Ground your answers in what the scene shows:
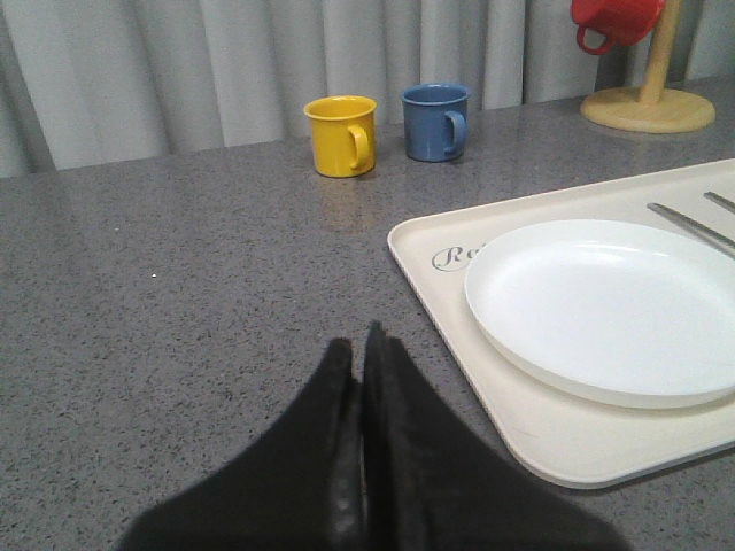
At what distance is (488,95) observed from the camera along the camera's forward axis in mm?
770

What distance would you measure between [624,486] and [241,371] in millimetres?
218

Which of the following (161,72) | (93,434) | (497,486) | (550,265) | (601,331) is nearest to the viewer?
(497,486)

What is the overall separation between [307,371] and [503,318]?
0.436 feet

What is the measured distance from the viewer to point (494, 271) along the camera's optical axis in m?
0.409

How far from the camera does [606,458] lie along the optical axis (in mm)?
278

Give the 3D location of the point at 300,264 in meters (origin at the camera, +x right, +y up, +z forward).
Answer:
(-0.055, -0.012, 0.454)

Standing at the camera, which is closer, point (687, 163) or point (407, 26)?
point (687, 163)

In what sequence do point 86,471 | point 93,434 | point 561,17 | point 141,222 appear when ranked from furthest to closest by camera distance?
point 561,17, point 141,222, point 93,434, point 86,471

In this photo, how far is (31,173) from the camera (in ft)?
2.185

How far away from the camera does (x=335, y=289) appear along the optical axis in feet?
1.378

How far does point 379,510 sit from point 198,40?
668 mm

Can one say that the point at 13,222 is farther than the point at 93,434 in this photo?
Yes

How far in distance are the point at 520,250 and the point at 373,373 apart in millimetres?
341

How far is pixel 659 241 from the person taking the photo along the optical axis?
0.417 m

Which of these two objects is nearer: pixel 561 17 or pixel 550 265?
pixel 550 265

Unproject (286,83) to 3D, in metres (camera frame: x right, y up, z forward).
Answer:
(-0.102, 0.208, 0.705)

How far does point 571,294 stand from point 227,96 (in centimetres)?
47.6

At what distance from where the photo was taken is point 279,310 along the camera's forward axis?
402 mm

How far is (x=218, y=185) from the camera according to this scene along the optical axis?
1.992 ft

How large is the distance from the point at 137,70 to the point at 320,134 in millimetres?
237

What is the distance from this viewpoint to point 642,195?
1.690 ft

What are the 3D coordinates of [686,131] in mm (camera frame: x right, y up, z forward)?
(362, 135, 647)
